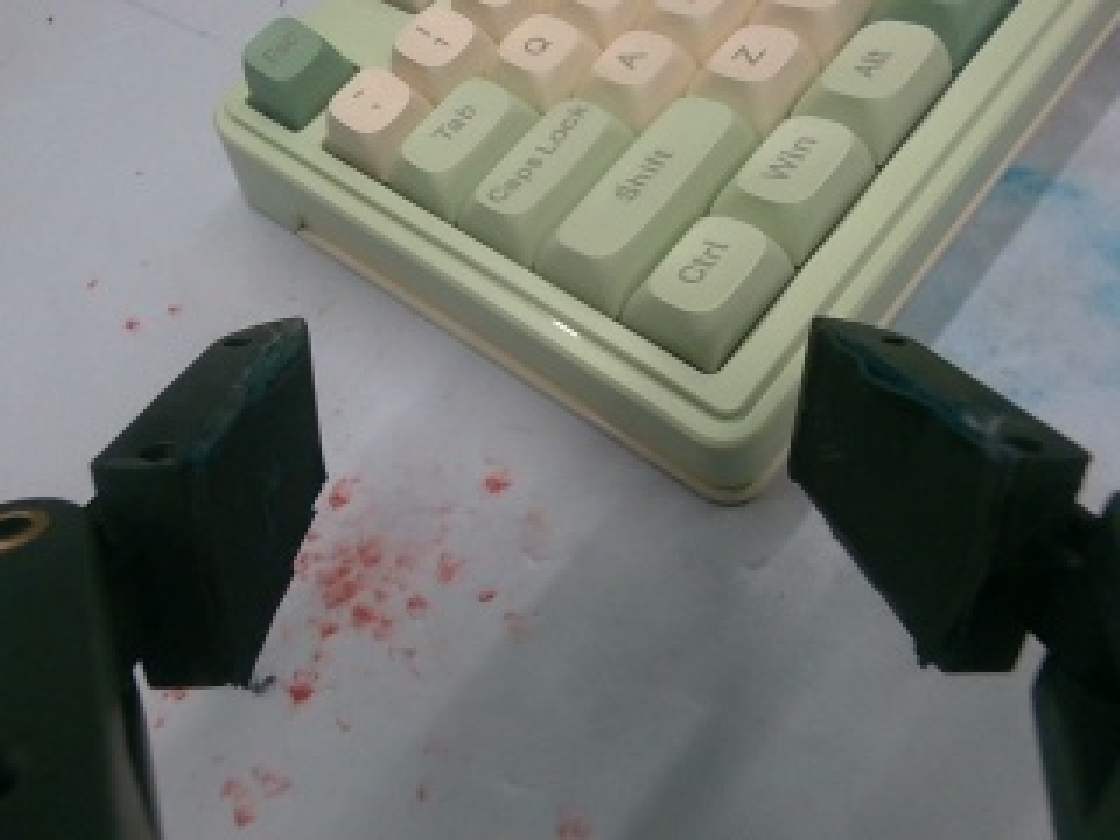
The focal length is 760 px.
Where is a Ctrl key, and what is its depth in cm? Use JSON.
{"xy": [701, 302], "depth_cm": 11.3}
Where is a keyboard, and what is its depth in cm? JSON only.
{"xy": [635, 180], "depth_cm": 12.6}
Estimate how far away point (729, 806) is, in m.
0.108
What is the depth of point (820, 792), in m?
0.106
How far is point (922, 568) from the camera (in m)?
0.082
